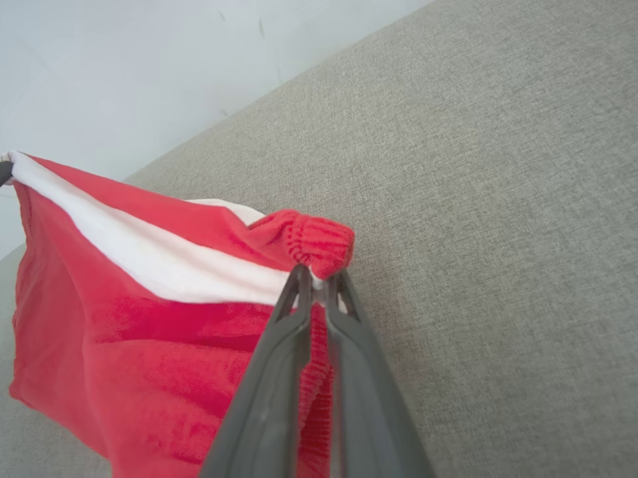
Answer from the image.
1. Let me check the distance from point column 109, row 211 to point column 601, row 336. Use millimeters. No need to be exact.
216
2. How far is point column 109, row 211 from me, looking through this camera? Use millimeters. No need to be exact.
169
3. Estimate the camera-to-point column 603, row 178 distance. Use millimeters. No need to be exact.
120
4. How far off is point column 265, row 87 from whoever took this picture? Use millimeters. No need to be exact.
467
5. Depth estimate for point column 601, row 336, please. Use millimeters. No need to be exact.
100
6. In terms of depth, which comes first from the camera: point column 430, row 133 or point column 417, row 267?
point column 417, row 267
